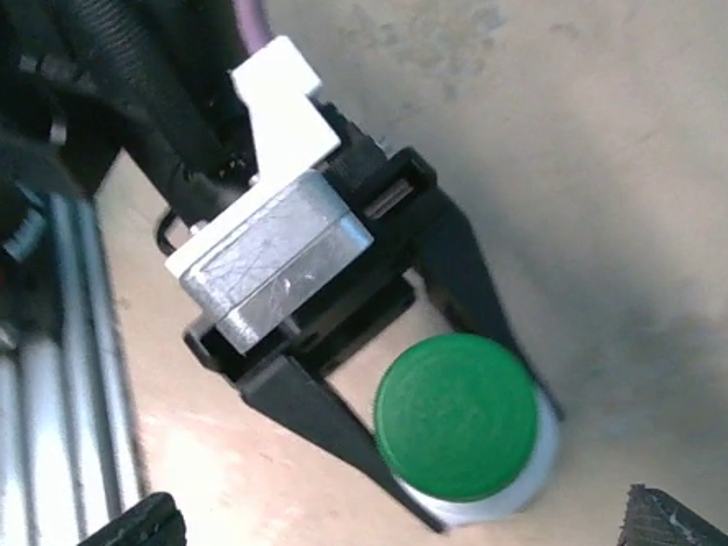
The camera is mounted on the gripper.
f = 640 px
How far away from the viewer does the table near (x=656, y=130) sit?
about 42.3 centimeters
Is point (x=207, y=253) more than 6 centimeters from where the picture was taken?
yep
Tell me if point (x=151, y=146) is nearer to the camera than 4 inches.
nope
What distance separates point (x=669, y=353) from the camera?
about 34.9 centimeters
